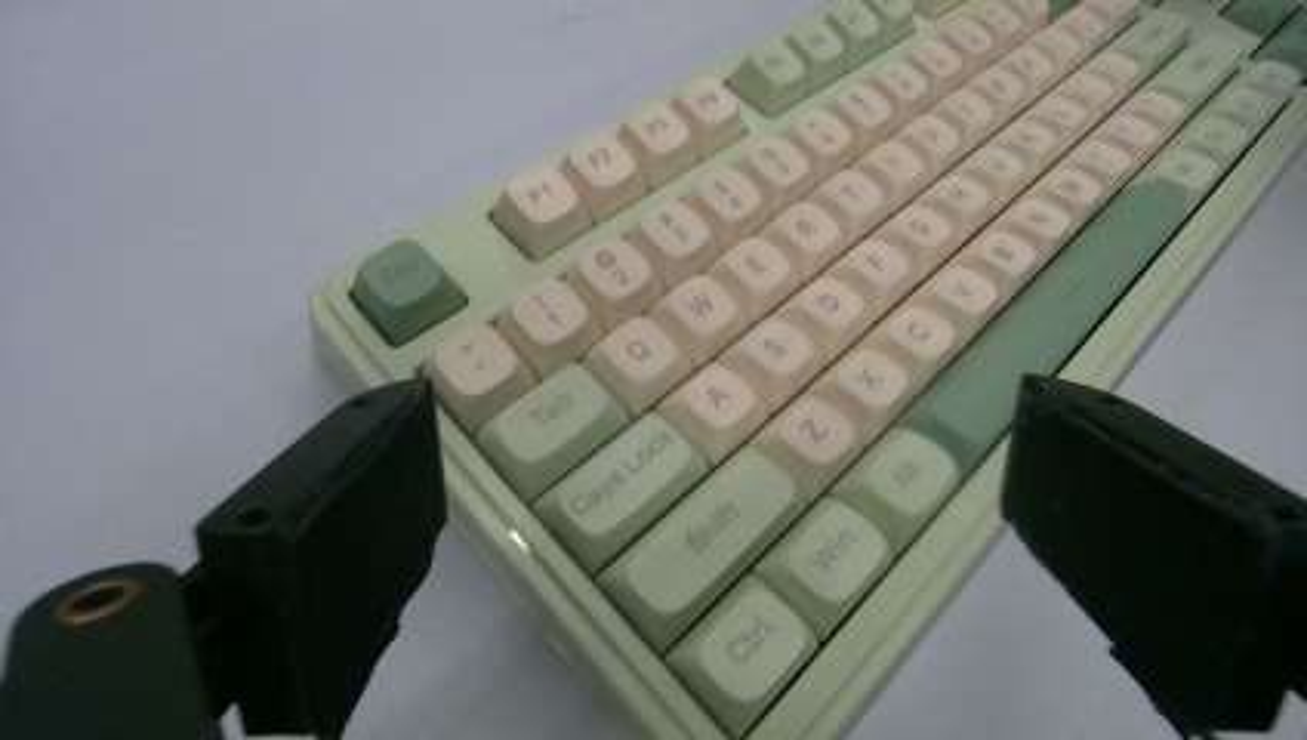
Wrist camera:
Query: Sweeping your eyes across from the right edge, would the green spacebar be seen before or after the midpoint?
Result: Before.
Query: If a vertical crop line were drawn between the green spacebar and the green Esc key at (x=405, y=294), which side, right or left, should you keep to retain the green Esc key at (x=405, y=294)?
Result: Left.
